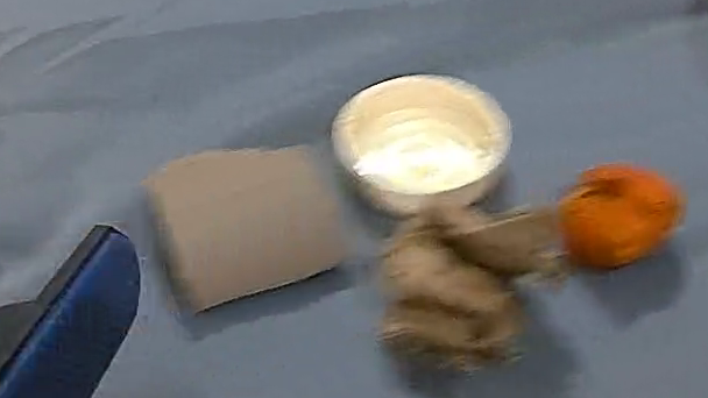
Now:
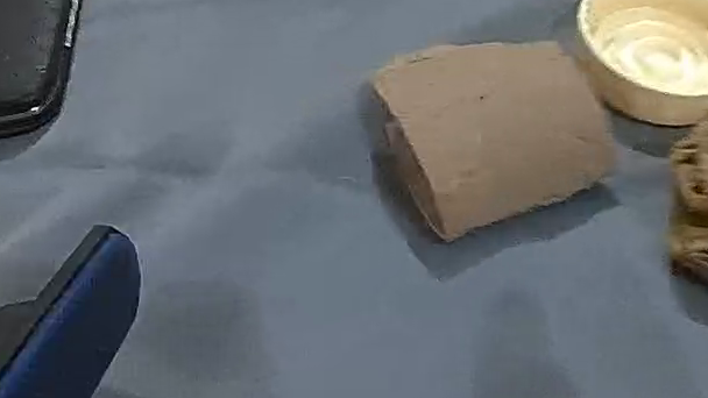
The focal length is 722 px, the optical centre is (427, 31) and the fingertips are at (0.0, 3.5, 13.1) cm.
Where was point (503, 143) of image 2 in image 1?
[247, 234]
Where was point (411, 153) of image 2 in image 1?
[173, 240]
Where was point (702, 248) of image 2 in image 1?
[402, 329]
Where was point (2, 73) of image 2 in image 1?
out of view
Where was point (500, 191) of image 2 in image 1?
[240, 273]
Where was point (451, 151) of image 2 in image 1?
[204, 240]
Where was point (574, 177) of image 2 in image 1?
[311, 262]
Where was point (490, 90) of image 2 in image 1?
[243, 189]
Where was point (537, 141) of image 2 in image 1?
[277, 233]
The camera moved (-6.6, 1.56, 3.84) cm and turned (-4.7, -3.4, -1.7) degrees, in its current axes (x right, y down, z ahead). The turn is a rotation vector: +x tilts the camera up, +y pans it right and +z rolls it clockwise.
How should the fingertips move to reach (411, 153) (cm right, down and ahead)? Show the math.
In image 1: (173, 240)
Lens distortion: too large to triangulate
Depth by eye ≈ 18.2 cm
Right of the camera = (x - centre x) * depth / focal length = (411 - 427) * 18.2 / 722 = -0.4 cm
Down from the camera = (y - centre y) * depth / focal length = (153 - 31) * 18.2 / 722 = 3.1 cm
From the fingertips = (right, down, depth) - fingertips = (-0.4, 3.1, 18.2) - (0.0, 3.5, 13.1) = (-0.4, -0.4, 5.1) cm
Is that point where the fingertips would close? no
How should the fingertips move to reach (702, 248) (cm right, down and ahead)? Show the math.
In image 1: (402, 329)
Lens distortion: too large to triangulate
Depth by eye ≈ 16.8 cm
Right of the camera ≈ 7.0 cm
Down from the camera ≈ 5.5 cm
From the fingertips = (right, down, depth) - fingertips = (7.0, 5.5, 16.8) - (0.0, 3.5, 13.1) = (7.0, 2.0, 3.7) cm
Is that point where the fingertips would close? no
